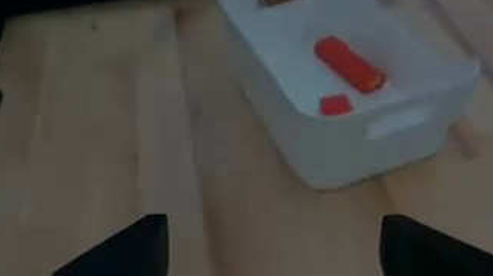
- Which way is the red tray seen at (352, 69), left or right of the gripper jaws?
- Right.
- How far is the red tray beyond where the jaws currently end, along the gripper axis?
- 35.5cm.
